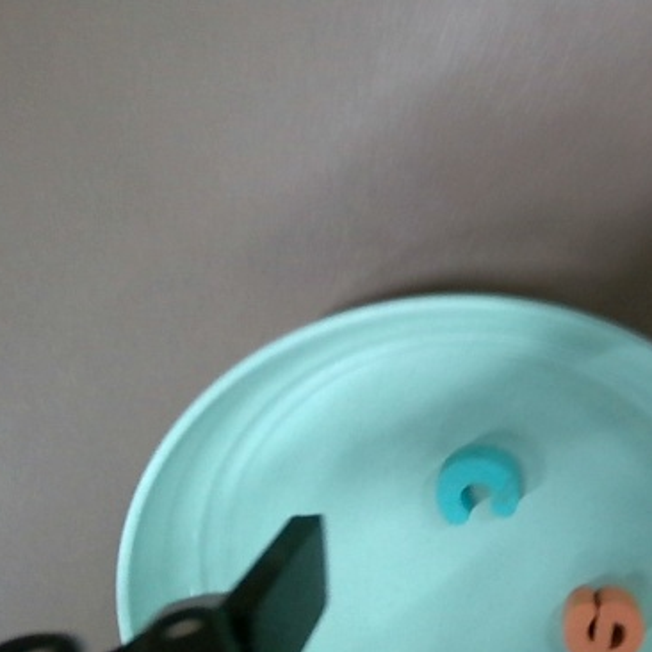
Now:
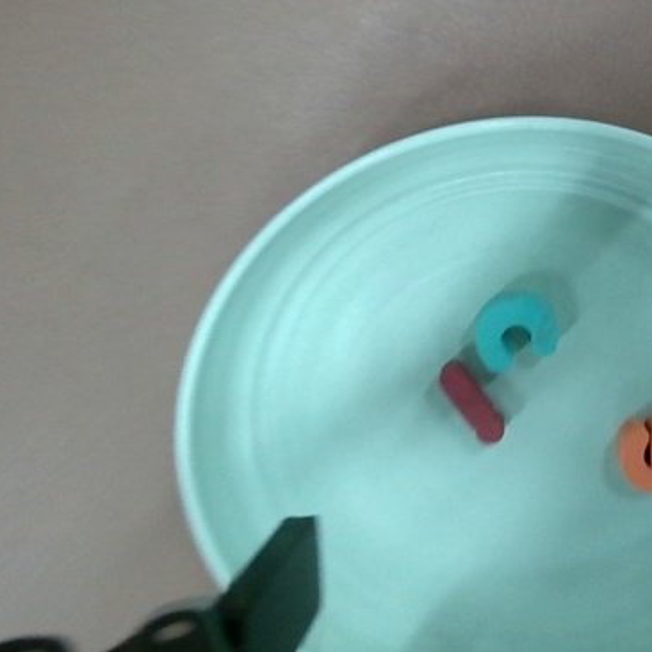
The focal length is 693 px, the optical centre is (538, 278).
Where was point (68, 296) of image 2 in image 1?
[43, 385]
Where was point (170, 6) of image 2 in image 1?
[185, 128]
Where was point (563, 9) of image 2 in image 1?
[570, 183]
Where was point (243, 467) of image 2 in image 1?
[183, 583]
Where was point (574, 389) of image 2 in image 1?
[528, 551]
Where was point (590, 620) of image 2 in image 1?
out of view
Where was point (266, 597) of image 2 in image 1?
on the gripper
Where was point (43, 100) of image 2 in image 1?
[50, 199]
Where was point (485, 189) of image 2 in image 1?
[464, 352]
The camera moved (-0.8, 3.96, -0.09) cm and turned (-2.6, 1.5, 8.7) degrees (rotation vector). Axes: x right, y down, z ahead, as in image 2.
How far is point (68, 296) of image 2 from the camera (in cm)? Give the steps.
Same point in image 1: (43, 385)
Lens distortion: small
With the camera's turn undone = (43, 385) rotated by (2.6, -1.5, -8.7) degrees = (39, 430)
Shift in y = 430 - 296 = 134 px
Pixels from centre = 430 - 278 = 152 px
Depth = (focal length * move down - pixels from centre * move ahead) / shift = (693 * 3.96 - 152 * (-0.09)) / 134 = (2744.28 - (-13.68)) / 134 = 2757.96 / 134 = 20.6 cm
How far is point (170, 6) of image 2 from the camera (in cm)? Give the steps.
Same point in image 1: (185, 128)
Lens distortion: small
With the camera's turn undone = (185, 128) rotated by (2.6, -1.5, -8.7) degrees = (137, 151)
Shift in y = 151 - 6 = 145 px
Pixels from centre = 151 - 278 = -127 px
Depth = (focal length * move down - pixels from centre * move ahead) / shift = (693 * 3.96 - (-127) * (-0.09)) / 145 = (2744.28 - 11.43) / 145 = 2732.85 / 145 = 18.8 cm
